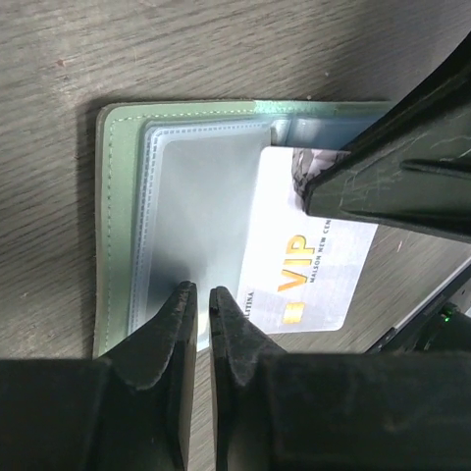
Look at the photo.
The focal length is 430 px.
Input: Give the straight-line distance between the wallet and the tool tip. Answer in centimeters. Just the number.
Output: 5.0
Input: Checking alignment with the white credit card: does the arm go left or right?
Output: right
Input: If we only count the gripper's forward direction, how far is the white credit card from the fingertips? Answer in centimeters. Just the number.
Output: 2.5
